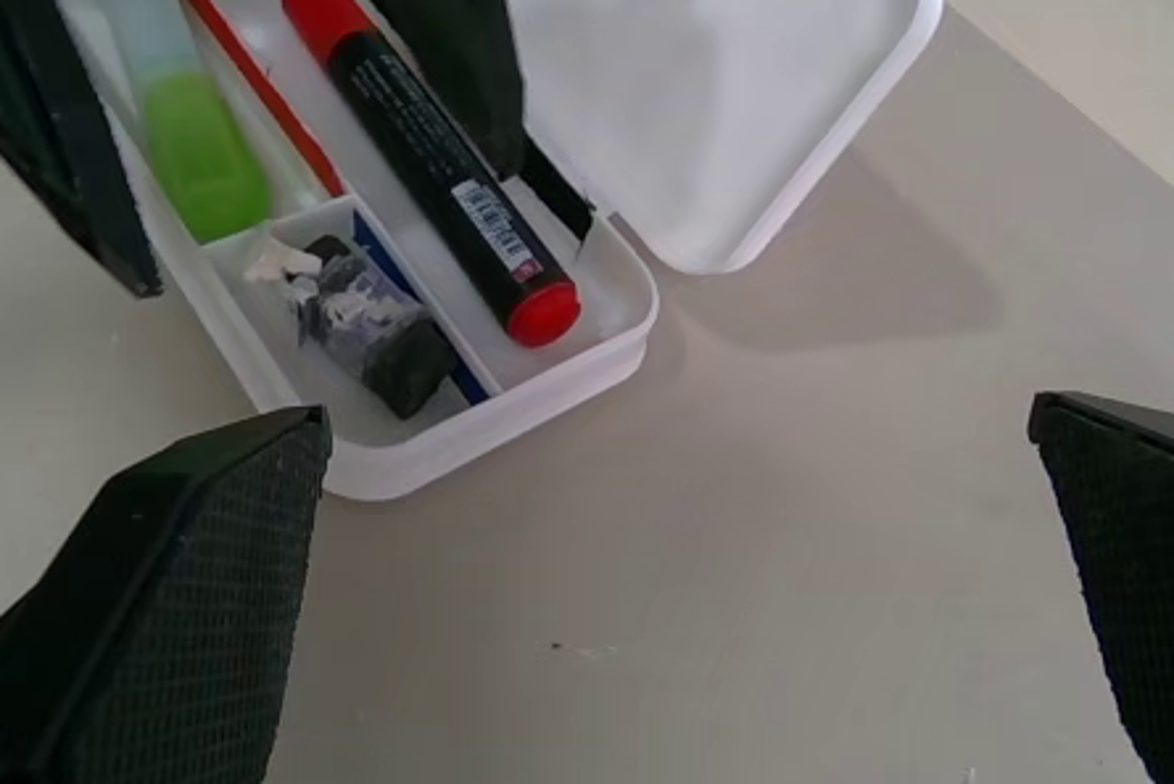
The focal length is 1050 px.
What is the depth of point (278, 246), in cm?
22.6
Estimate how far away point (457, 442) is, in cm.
21.2
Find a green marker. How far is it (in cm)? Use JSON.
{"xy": [209, 175], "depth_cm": 22.3}
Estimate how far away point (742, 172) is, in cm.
24.0
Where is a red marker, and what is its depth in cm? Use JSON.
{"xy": [497, 246], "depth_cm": 22.8}
